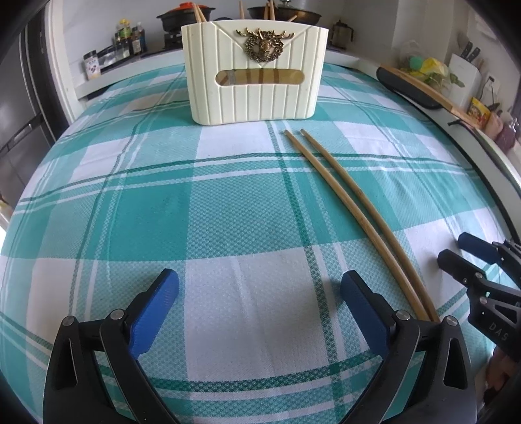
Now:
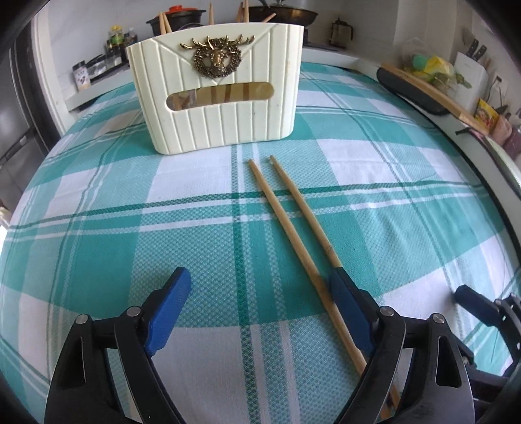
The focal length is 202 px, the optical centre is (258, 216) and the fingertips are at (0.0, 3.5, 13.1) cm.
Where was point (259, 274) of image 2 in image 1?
[311, 208]
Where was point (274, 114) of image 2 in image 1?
[303, 97]
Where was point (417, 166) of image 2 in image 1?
[415, 147]
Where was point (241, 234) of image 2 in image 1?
[290, 180]
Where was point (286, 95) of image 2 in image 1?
[313, 82]
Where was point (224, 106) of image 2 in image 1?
[264, 86]
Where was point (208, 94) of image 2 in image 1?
[244, 77]
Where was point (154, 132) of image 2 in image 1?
[198, 103]
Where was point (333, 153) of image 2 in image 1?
[349, 132]
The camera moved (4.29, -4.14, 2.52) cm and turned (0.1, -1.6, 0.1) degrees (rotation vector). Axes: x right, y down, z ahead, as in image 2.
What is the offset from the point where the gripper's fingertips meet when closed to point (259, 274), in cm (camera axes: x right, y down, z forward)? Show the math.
Same point in image 1: (311, 208)
Lens distortion: small
Corrected for the turn = (311, 208) rotated by (-0.1, 1.6, -0.1) degrees = (317, 208)
Disparity in y = 208 - 274 = -66 px
Pixels from centre = 208 - 216 = -8 px
Depth = (focal length * move down - pixels from centre * move ahead) / disparity = (202 * (-4.14) - (-8) * 2.52) / (-66) = (-836.28 - (-20.16)) / (-66) = -816.12 / (-66) = 12.4 cm
Right of the camera = (x - centre x) * depth / focal length = (259 - 258) * 12.4 / 202 = 0.1 cm
Down from the camera = (y - centre y) * depth / focal length = (274 - 216) * 12.4 / 202 = 3.6 cm
From the fingertips = (right, down, depth) - fingertips = (0.1, 3.6, 12.4) - (0.0, 3.5, 13.1) = (0.1, 0.1, -0.7) cm
Is that point where the fingertips would close? yes
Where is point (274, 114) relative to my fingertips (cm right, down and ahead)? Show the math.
Same point in image 1: (303, 97)
Lens distortion: too large to triangulate
Depth ≈ 17.8 cm
Right of the camera ≈ 1.6 cm
Down from the camera ≈ -9.8 cm
From the fingertips = (right, down, depth) - fingertips = (1.6, -9.8, 17.8) - (0.0, 3.5, 13.1) = (1.6, -13.3, 4.7) cm
Is that point where the fingertips would close? no
